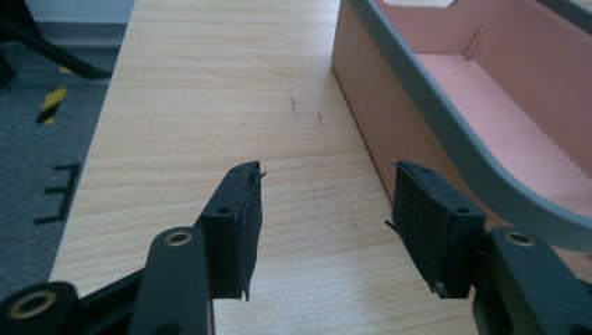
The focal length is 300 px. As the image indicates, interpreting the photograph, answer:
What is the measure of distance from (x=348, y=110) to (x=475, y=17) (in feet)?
0.602

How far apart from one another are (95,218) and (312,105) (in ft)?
0.599

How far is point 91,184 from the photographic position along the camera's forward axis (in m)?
0.196

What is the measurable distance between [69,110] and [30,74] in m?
0.269

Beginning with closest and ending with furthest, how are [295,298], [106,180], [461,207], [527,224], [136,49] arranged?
1. [461,207]
2. [527,224]
3. [295,298]
4. [106,180]
5. [136,49]

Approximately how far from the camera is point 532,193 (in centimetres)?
10.4

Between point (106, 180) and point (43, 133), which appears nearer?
point (106, 180)

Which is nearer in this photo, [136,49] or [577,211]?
[577,211]

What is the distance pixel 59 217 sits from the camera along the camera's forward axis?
0.730 m

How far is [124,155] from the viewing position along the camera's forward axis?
215 millimetres

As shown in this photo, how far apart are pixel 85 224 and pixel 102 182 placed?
3.2 cm

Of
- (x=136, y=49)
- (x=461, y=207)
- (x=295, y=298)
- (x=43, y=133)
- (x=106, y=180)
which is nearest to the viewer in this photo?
(x=461, y=207)

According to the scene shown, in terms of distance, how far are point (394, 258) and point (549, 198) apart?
140 mm

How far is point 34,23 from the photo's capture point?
1011 millimetres

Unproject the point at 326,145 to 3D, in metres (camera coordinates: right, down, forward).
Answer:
(0.023, -0.017, 0.238)

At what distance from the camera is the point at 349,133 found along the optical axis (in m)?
0.251

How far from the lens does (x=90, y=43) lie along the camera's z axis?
1164mm

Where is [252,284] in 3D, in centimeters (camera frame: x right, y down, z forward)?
(-2.4, 6.4, 16.5)

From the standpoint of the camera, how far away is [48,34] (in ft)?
3.674

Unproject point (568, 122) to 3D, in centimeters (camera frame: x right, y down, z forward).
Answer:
(22.9, -3.8, 25.2)

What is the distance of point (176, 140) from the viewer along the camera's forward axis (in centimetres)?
22.9

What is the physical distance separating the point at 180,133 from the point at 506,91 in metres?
0.316

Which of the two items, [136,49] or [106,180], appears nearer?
[106,180]
